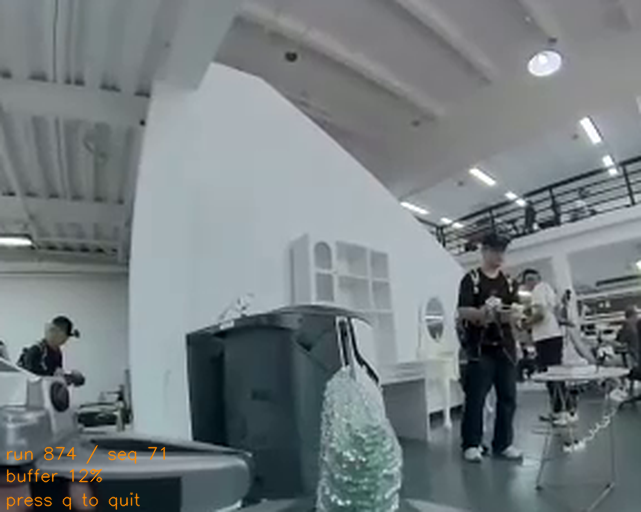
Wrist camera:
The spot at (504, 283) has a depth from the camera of 7.1 feet.
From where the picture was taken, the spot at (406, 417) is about 8.4 feet away.
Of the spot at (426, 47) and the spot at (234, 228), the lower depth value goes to the spot at (234, 228).
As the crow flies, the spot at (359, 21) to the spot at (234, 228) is 14.1 feet.
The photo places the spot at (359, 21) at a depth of 15.9 feet.
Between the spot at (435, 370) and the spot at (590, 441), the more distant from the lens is the spot at (435, 370).
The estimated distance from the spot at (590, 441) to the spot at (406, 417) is 5.0 feet.
